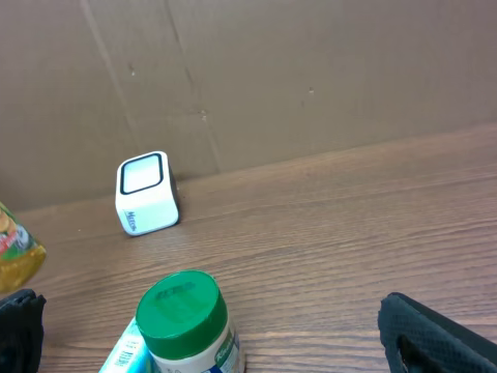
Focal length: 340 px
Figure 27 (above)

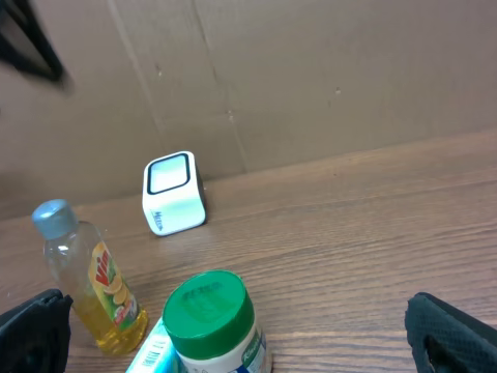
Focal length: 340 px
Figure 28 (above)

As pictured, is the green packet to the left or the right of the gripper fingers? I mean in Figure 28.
left
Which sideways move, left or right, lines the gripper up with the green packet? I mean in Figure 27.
left
